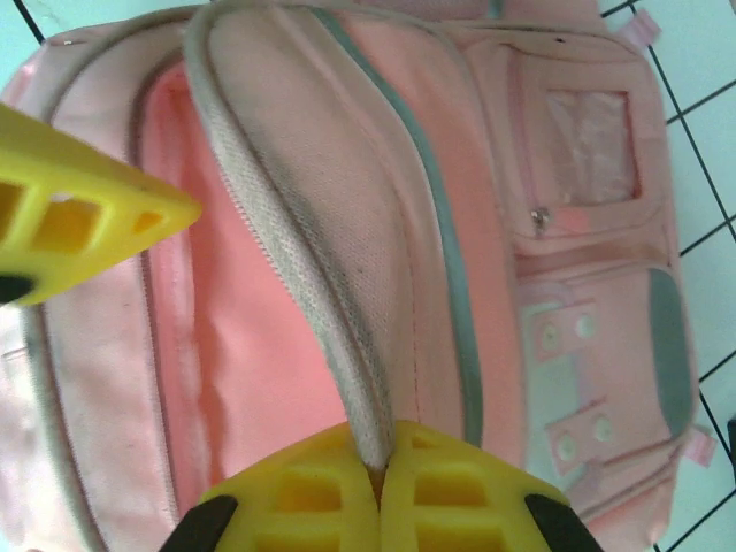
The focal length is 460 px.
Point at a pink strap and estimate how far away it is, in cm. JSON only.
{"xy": [642, 29], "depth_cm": 36.4}
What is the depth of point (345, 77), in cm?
11.8
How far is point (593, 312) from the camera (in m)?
0.262
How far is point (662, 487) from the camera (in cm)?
28.5
